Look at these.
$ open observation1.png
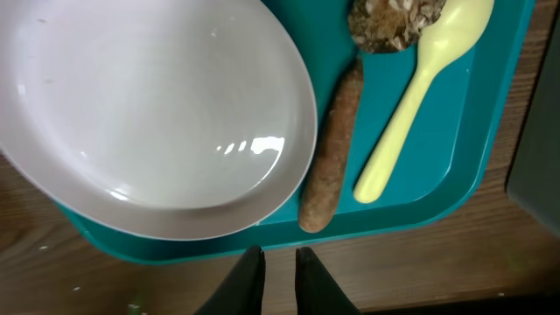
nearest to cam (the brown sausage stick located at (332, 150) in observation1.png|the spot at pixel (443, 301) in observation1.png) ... The brown sausage stick located at (332, 150) in observation1.png.
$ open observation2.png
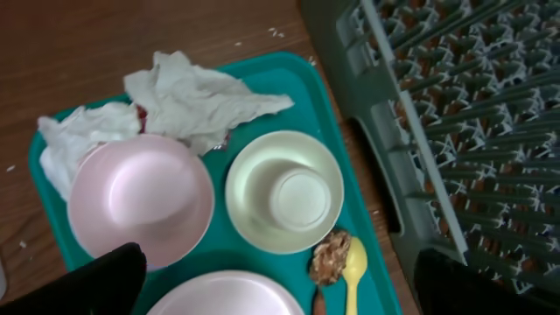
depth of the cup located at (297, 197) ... 24 centimeters.
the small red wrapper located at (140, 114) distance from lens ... 24 centimeters.
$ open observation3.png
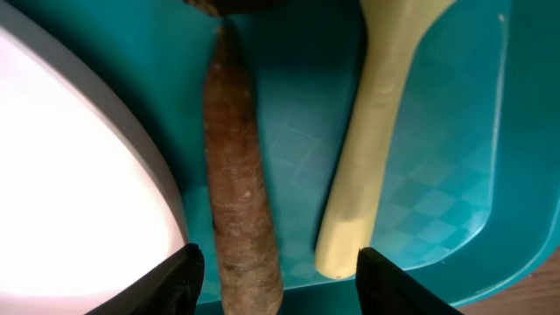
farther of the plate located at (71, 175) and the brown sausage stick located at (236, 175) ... The plate.
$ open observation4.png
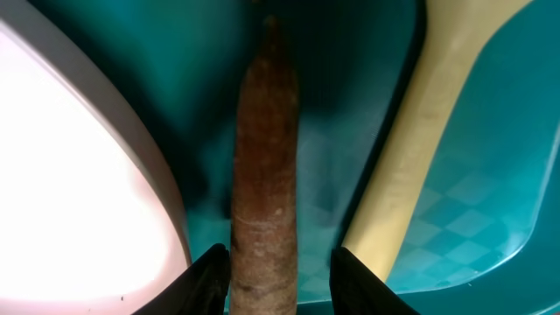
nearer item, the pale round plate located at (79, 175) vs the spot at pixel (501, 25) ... The spot at pixel (501, 25).
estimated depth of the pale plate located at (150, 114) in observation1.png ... 18 centimeters.
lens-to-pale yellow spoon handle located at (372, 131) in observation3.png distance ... 9 centimeters.
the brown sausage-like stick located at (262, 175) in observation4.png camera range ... 7 centimeters.
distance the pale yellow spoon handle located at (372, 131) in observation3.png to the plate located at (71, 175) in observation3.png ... 11 centimeters.
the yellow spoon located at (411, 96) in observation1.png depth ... 17 centimeters.
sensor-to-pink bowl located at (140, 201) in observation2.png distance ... 29 centimeters.
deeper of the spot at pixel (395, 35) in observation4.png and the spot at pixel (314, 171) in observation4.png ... The spot at pixel (314, 171) in observation4.png.
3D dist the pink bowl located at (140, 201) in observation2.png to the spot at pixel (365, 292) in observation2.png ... 28 centimeters.
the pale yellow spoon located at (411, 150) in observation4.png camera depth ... 8 centimeters.
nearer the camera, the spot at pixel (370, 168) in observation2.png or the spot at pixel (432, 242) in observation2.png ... The spot at pixel (432, 242) in observation2.png.
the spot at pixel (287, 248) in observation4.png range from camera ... 8 centimeters.
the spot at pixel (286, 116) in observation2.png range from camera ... 33 centimeters.
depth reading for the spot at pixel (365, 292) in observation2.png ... 35 centimeters.
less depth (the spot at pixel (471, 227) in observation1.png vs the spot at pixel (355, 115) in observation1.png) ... The spot at pixel (355, 115) in observation1.png.
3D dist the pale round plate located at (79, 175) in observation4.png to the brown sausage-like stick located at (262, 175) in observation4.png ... 6 centimeters.
